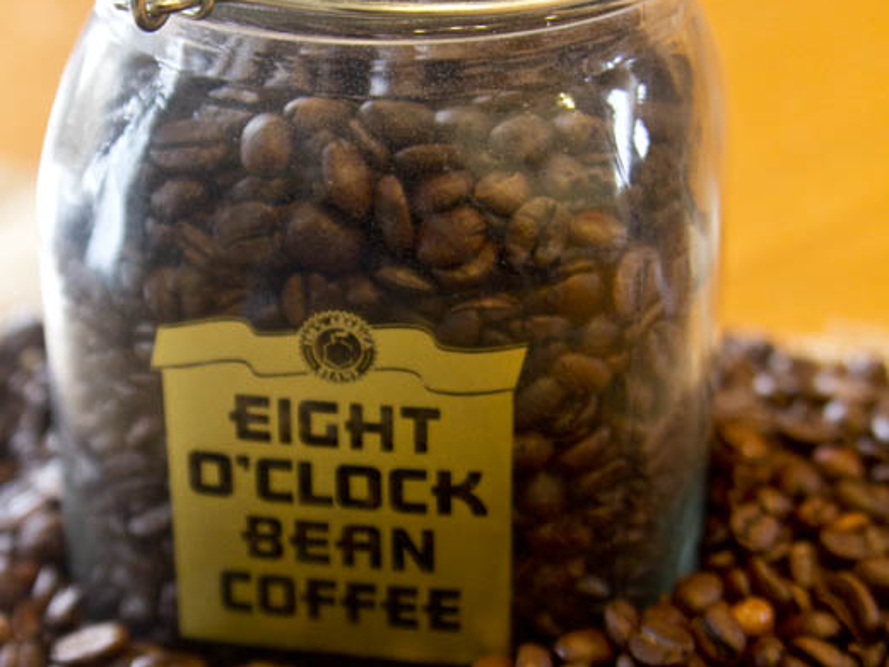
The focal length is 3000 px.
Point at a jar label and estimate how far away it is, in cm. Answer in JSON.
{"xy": [339, 488], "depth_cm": 48.9}
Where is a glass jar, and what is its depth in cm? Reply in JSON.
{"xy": [380, 158], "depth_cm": 46.1}
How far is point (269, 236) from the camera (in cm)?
46.7
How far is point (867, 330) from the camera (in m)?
0.638
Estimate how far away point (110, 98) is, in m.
0.491
